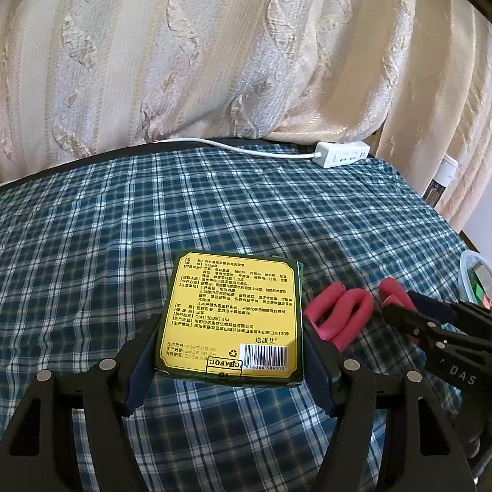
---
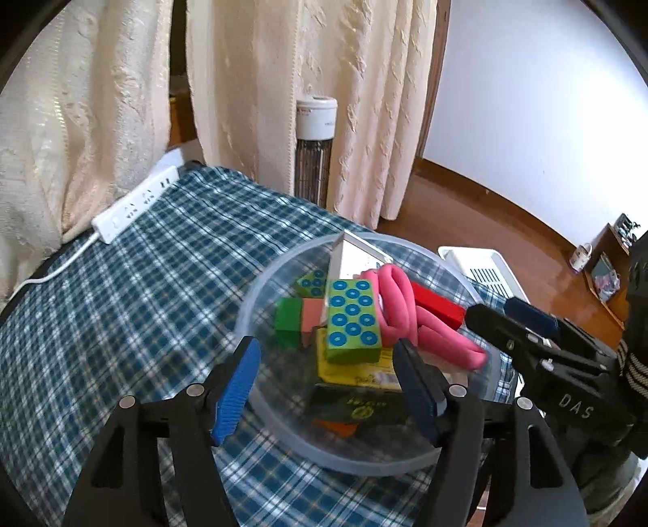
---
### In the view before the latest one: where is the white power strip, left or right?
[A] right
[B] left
A

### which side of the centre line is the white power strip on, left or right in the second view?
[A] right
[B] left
B

